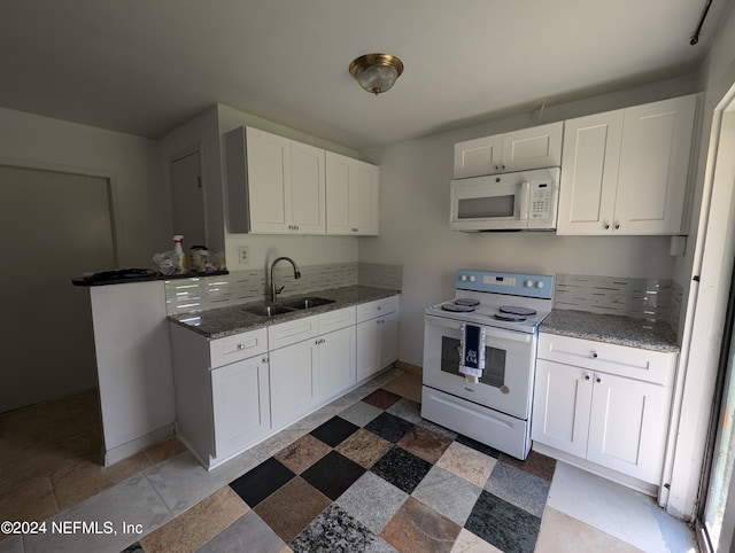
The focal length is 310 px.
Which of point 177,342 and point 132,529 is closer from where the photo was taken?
point 132,529

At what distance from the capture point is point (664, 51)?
1.60 meters

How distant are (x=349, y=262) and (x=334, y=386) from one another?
1.41 meters

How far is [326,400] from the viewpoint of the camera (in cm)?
255

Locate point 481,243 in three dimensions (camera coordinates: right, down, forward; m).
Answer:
(0.98, -0.28, 2.67)

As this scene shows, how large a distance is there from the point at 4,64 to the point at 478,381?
3317 millimetres

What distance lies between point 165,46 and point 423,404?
2691 mm

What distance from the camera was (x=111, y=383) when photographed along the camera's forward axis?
1950 mm

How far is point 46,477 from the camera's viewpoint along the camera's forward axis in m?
1.81

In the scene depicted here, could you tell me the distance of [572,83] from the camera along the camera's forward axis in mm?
1936

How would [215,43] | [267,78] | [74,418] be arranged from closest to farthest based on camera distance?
[215,43], [267,78], [74,418]

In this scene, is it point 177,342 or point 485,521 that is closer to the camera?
point 485,521

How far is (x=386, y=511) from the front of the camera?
1597 millimetres

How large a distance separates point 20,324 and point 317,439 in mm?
2572

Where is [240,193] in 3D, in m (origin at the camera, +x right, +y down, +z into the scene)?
(-0.90, -0.59, 2.21)

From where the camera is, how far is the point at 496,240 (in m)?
2.60

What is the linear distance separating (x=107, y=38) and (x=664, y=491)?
141 inches

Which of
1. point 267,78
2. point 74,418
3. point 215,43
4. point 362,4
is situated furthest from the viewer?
point 74,418

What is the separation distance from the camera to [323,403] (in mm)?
2518

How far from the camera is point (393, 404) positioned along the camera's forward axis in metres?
2.61

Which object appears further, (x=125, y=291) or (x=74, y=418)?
(x=74, y=418)

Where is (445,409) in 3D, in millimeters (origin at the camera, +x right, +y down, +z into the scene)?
(563, 963, 2264)

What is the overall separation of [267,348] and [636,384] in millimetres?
2123
